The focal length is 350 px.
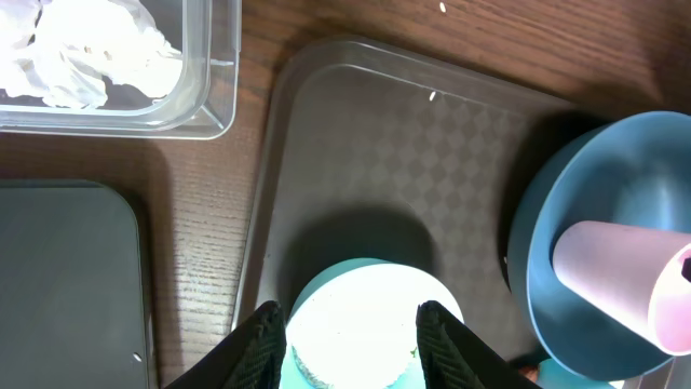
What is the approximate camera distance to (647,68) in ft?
0.95

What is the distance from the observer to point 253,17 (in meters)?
0.21

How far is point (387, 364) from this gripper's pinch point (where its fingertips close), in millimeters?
180

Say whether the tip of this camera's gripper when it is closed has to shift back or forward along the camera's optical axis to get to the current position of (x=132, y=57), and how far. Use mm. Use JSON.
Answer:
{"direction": "forward", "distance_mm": 61}

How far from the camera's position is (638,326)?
211 millimetres

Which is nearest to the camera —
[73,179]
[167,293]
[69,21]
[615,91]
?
[69,21]

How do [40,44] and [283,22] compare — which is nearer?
[40,44]

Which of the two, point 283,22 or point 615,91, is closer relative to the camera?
point 283,22

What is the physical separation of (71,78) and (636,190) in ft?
1.30

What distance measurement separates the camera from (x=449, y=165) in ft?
0.83

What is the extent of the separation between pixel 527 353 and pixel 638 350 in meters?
0.08

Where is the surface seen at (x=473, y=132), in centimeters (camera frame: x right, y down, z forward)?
(9.1, -4.6, 25.5)

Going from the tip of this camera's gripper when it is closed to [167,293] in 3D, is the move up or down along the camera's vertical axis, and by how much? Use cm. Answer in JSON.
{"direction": "down", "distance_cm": 2.9}

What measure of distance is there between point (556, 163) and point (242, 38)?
0.726ft

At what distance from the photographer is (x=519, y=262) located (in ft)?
0.79

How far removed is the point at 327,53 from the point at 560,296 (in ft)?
0.90

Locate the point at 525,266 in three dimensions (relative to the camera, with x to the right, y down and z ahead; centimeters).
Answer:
(11.7, 4.7, 23.1)

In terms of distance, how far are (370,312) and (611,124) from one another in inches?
7.95

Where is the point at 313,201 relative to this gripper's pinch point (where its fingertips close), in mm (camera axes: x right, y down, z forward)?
(-22, -29, 139)

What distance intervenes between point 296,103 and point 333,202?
0.225 ft

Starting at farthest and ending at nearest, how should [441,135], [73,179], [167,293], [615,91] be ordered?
[615,91], [441,135], [167,293], [73,179]

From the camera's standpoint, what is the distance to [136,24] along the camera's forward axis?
155 mm

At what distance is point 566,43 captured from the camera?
0.879 ft

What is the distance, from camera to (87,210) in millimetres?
203

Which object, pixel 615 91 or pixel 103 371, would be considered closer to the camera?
pixel 103 371

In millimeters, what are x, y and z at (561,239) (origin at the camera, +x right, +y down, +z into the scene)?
(172, 36, 280)

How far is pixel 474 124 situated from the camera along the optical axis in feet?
0.83
